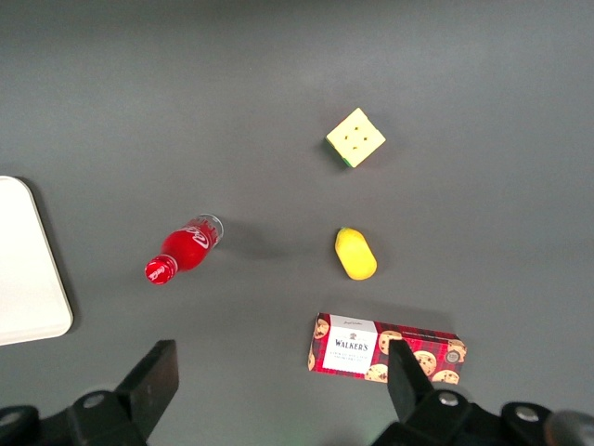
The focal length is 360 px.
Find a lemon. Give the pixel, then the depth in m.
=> (355, 254), 0.513 meters
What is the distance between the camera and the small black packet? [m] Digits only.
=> no small black packet in view
